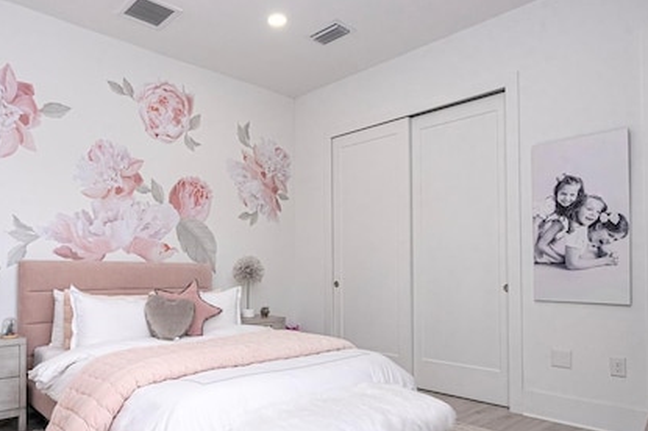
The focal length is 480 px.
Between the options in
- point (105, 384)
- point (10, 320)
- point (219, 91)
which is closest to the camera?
point (105, 384)

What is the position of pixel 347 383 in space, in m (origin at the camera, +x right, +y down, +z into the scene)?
(0.11, 0.87, 2.45)

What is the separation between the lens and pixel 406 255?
4.52 metres

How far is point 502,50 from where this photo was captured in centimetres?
405

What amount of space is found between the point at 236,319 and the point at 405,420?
200 centimetres

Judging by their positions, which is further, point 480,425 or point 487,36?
point 487,36

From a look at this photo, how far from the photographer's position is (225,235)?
4.69 m

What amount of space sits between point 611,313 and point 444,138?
186cm

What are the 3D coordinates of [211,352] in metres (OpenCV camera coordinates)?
(-0.59, 0.71, 2.39)

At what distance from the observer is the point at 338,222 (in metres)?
5.07

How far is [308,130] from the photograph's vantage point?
5.41 metres

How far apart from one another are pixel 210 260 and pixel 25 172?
1794mm

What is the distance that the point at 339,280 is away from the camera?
5.01 m

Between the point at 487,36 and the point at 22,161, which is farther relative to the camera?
the point at 487,36

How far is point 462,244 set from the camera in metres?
4.21

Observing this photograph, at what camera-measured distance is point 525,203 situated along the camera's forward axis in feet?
12.5

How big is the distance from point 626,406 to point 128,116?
167 inches

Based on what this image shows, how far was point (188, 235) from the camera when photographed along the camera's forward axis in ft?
14.3

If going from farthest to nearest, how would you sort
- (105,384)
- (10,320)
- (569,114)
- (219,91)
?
(219,91)
(569,114)
(10,320)
(105,384)

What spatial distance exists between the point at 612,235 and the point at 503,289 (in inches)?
33.0

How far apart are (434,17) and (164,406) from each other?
11.6 feet

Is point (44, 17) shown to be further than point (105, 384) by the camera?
Yes

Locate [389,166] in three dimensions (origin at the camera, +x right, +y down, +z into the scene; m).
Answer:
(0.59, -0.45, 4.71)
